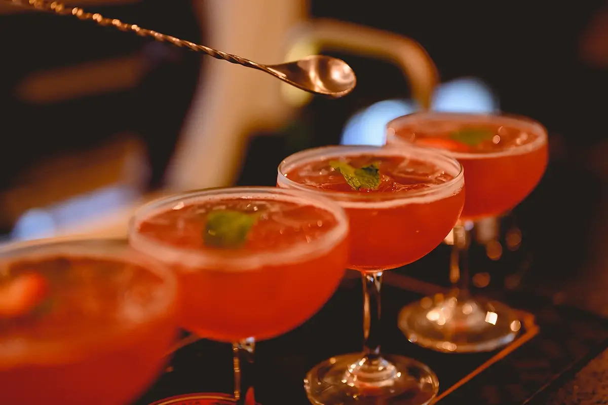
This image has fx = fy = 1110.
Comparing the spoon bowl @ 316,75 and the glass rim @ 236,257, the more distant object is the spoon bowl.
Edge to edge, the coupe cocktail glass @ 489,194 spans 0.08 m.
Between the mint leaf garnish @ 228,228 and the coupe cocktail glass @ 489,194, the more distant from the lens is the coupe cocktail glass.
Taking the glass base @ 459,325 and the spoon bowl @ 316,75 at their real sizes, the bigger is the glass base.
